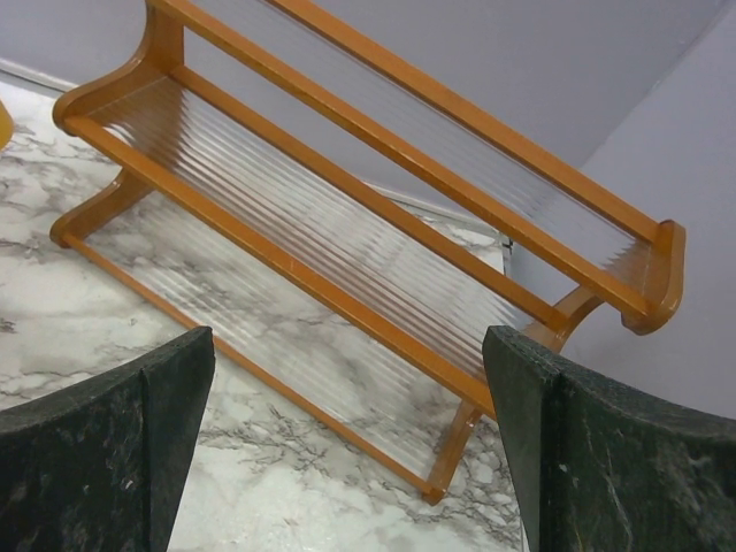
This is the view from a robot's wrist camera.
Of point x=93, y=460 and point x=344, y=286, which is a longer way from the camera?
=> Point x=344, y=286.
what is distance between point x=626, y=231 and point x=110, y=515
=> 37.5 cm.
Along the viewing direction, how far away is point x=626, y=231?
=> 35.2 cm.
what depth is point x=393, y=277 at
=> 61.9 cm.
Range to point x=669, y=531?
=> 6.5 cm.
